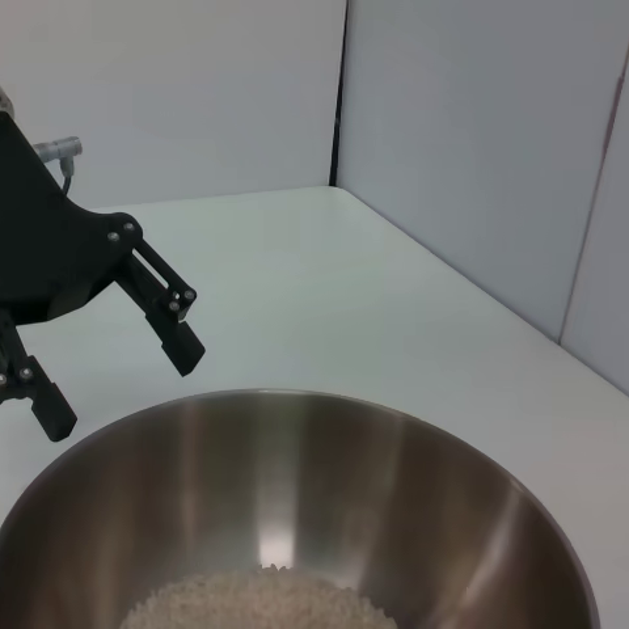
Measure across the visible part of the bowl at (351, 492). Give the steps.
Actual size ≈ 21.8 cm
Edge pixels: (12, 510), (544, 510)
Size in pixels = 544 - 12 = 532 px
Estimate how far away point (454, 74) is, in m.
0.679
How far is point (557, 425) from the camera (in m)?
0.527
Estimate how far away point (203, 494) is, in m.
0.402
